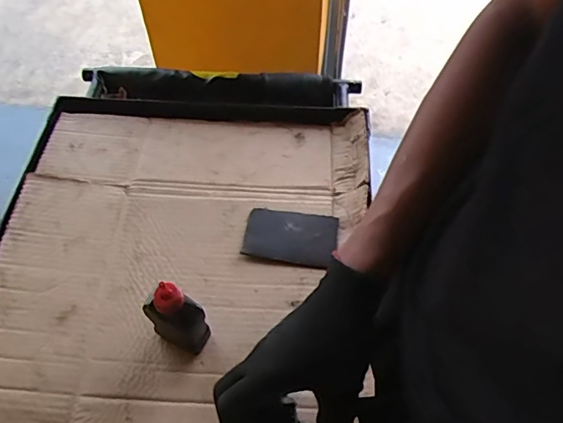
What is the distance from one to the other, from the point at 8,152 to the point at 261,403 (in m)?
1.629

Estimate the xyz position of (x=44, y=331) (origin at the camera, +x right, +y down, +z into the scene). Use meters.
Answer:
(-0.255, 0.130, 0.534)

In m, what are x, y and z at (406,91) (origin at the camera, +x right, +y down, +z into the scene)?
(0.526, -0.505, 2.081)

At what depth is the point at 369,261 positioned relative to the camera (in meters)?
0.393

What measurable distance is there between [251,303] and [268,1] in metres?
0.598

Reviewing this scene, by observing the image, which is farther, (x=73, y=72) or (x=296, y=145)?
(x=73, y=72)

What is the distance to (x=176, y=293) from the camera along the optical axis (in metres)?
0.453

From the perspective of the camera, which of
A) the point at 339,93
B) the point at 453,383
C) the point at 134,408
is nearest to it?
the point at 453,383

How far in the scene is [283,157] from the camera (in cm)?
68.8

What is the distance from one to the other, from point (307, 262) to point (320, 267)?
16 millimetres

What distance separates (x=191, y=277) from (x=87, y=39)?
1.791 m

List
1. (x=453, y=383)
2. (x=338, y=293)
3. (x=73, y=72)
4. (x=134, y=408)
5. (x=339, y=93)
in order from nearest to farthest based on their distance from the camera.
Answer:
(x=453, y=383)
(x=338, y=293)
(x=134, y=408)
(x=339, y=93)
(x=73, y=72)

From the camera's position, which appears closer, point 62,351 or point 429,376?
point 429,376

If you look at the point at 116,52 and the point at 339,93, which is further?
the point at 116,52

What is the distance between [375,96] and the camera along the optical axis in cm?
194.6

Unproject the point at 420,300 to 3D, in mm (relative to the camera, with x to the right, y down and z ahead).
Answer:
(103, 65, 365)

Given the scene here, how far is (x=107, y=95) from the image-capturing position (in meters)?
0.780

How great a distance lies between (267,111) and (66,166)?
285 mm

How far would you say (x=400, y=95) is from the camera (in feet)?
6.768

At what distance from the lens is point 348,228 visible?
61.0cm

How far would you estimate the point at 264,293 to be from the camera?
0.578m

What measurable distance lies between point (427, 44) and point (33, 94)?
163.9 cm

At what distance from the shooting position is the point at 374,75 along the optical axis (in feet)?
6.723
